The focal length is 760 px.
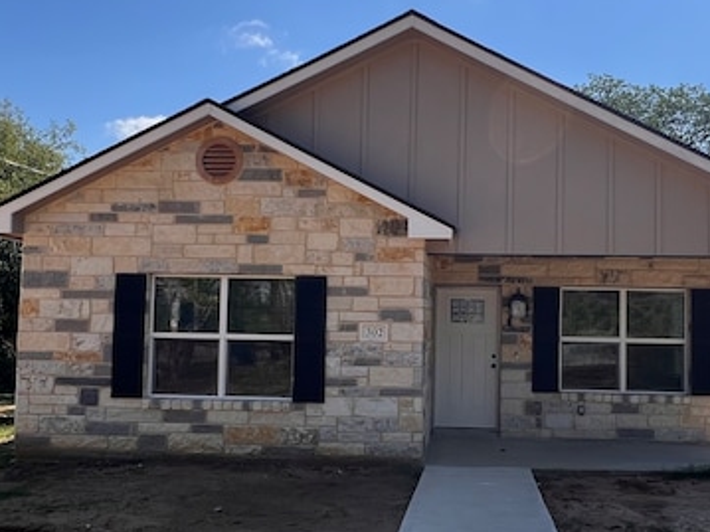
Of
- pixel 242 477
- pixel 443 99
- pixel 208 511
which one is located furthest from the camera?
pixel 443 99

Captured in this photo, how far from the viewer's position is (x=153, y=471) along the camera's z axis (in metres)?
8.38

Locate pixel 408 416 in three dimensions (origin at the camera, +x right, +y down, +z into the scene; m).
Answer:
(0.61, 1.69, 8.44)

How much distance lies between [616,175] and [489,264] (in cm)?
247

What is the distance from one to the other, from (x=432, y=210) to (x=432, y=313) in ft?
5.85

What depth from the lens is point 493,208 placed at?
9001mm

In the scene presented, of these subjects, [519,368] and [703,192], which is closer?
[703,192]

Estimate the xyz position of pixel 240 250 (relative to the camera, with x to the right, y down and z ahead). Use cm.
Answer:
(-130, -18, 895)

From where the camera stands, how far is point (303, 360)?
28.6 feet

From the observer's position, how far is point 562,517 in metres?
6.37

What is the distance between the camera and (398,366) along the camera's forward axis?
28.1 ft

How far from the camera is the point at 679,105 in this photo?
3503 cm

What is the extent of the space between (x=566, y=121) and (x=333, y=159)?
2973mm

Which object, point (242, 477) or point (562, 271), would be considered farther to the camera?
point (562, 271)

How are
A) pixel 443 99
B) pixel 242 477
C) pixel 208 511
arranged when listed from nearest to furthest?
1. pixel 208 511
2. pixel 242 477
3. pixel 443 99

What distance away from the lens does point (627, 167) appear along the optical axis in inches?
346

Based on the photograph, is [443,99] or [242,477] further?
[443,99]

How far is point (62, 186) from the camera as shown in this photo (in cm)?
918

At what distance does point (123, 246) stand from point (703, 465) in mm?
7231

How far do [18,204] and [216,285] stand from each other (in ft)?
7.86

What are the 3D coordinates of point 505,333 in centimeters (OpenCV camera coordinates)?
(215, 96, 1058)

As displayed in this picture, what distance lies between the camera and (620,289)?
33.7ft

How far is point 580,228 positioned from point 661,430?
335 centimetres
